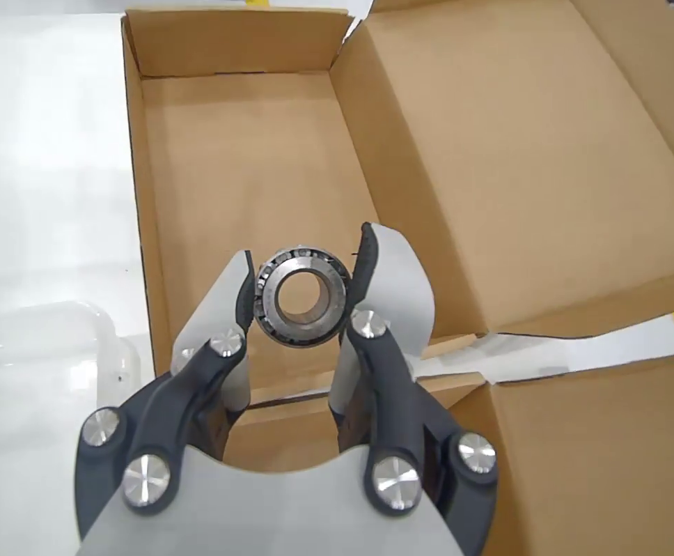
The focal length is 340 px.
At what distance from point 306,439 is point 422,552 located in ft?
0.648

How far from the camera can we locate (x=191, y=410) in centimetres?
7.1

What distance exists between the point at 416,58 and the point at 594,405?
0.288 m

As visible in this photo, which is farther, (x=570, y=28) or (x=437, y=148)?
(x=570, y=28)

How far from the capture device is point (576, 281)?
25.1 cm

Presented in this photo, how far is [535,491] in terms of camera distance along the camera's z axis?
0.204 m

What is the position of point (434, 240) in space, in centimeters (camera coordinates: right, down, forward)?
(7.2, -2.8, 26.4)

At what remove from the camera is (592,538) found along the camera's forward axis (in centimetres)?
19.1

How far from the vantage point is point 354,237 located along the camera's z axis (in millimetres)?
302

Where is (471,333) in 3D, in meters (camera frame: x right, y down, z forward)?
(0.090, 0.038, 0.245)

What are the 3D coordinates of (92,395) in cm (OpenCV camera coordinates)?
(-17.1, 8.4, 21.1)

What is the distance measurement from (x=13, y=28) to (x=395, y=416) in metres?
0.479

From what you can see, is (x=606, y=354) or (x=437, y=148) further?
(x=606, y=354)

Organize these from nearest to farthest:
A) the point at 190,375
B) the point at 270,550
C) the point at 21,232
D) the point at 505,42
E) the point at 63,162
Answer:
1. the point at 270,550
2. the point at 190,375
3. the point at 21,232
4. the point at 63,162
5. the point at 505,42

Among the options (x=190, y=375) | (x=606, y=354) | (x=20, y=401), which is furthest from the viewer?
(x=606, y=354)

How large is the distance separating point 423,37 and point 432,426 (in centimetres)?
33.5

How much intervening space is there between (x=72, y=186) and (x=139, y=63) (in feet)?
0.434

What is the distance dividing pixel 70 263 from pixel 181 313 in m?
0.096

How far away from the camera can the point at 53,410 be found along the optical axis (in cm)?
20.1

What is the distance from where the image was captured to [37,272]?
8.61 inches

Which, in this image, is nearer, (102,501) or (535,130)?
(102,501)

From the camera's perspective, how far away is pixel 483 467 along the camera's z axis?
7.2 centimetres

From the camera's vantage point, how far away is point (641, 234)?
26.0cm
